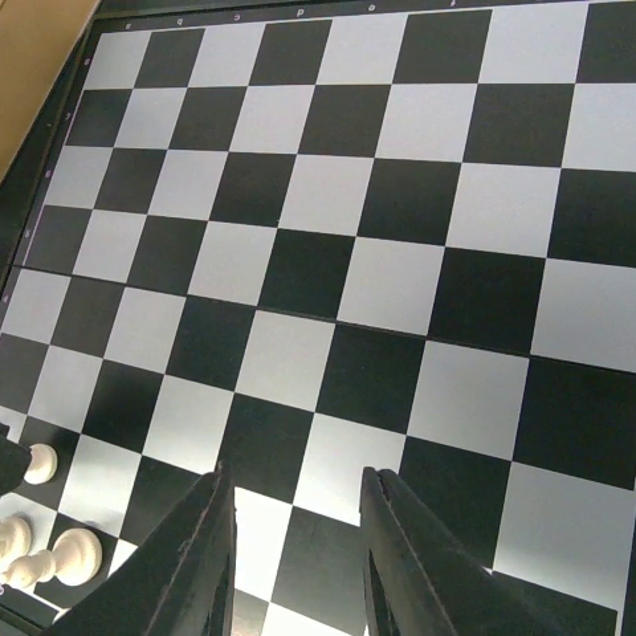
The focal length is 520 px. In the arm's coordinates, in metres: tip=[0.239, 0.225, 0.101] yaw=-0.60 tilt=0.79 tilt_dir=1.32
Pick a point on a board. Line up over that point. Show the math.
Board: at (394, 199)
Spot straight below the gripper: (375, 487)
Error right in the picture ≈ 0.012 m
Error up in the picture ≈ 0.098 m
Picture right, in the arm's axes = (cos(yaw), sin(yaw)) = (cos(-0.60), sin(-0.60)) = (0.825, -0.565)
Picture up, in the arm's axes = (-sin(yaw), cos(yaw)) = (0.565, 0.825)
Move = error right * picture right + error up * picture up = 0.012 * (0.825, -0.565) + 0.098 * (0.565, 0.825) = (0.065, 0.074) m
New position = tip + move = (0.239, 0.225) + (0.065, 0.074) = (0.304, 0.299) m
Length of the move = sqrt(0.065^2 + 0.074^2) = 0.098 m
Lined up to begin with (within 0.02 m)? 0.098 >= 0.02, so no
